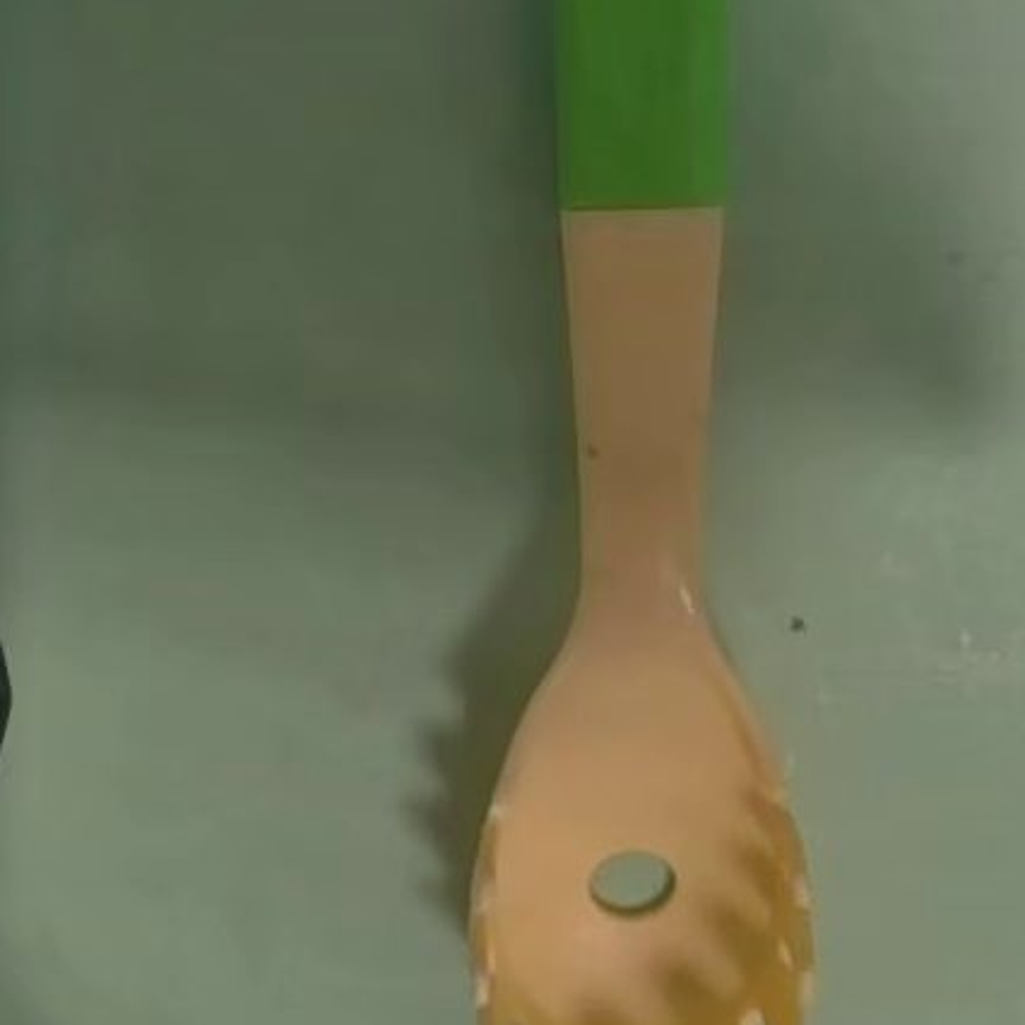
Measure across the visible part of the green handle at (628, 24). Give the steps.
True size ≈ 1.4 cm
Edges: (559, 24), (725, 24)
Size in pixels = 725 - 559 = 166 px
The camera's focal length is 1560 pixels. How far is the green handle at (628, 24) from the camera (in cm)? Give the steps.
Distance = focal length · true size / size in pixels = 1560 · 1.4 / 166 = 13.2 cm
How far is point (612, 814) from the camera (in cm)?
16.2
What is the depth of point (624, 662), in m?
0.15
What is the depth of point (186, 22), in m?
0.14
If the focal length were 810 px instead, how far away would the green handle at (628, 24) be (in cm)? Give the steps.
Distance = focal length · true size / size in pixels = 810 · 1.4 / 166 = 6.8 cm
